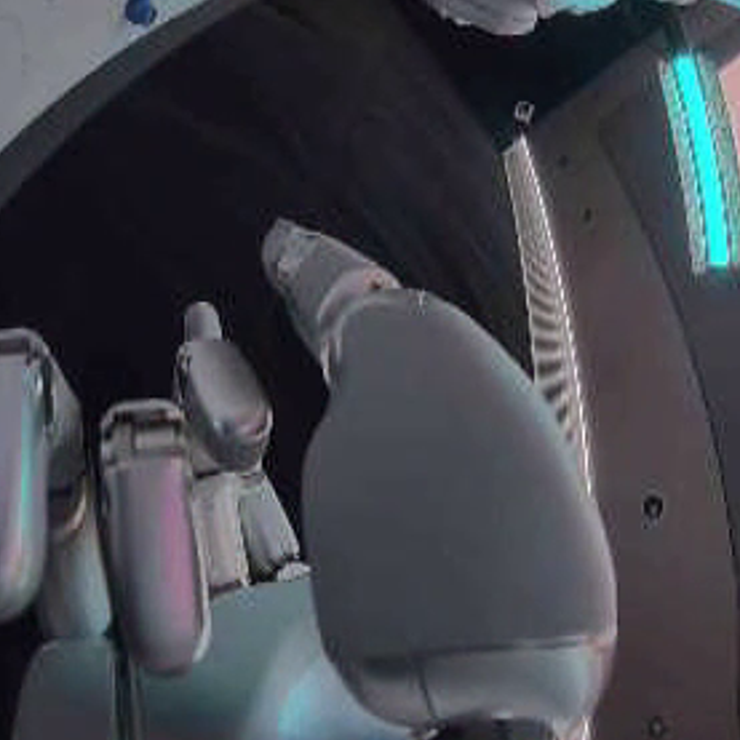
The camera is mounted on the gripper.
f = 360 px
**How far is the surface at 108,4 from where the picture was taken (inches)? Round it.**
6 in

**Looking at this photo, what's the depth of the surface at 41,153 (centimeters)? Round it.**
20 cm

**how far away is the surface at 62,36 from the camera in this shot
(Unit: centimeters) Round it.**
13 cm

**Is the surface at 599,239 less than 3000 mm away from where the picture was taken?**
yep

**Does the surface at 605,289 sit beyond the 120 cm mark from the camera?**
yep

